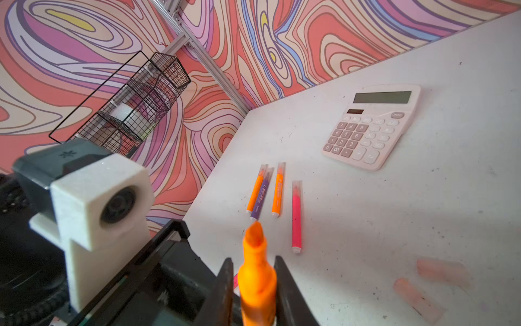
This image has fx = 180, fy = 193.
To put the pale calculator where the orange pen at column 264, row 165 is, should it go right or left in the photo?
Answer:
left
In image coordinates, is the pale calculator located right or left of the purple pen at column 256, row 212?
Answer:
right
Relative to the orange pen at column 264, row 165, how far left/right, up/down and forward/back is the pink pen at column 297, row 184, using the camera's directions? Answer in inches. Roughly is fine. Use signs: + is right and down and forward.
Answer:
2, 1, -5
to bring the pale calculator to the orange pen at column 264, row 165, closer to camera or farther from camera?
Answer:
farther
